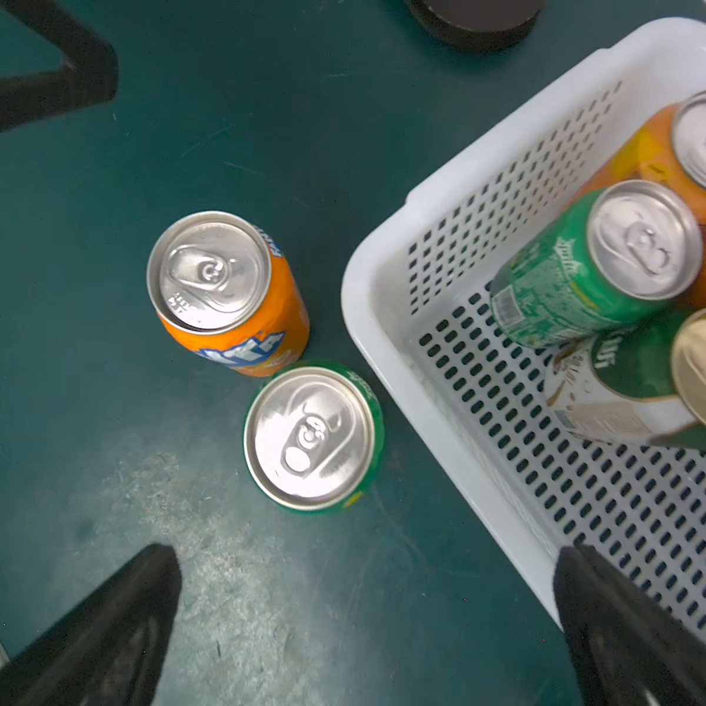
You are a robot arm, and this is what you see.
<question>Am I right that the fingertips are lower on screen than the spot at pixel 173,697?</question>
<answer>No.</answer>
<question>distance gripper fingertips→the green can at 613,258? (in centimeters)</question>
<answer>About 16.9 centimeters.</answer>
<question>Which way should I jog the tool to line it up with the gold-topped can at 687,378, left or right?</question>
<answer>Right.</answer>
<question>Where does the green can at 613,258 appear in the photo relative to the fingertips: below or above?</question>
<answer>Above.</answer>
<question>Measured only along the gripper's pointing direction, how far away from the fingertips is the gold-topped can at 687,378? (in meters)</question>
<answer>About 0.089 meters.</answer>
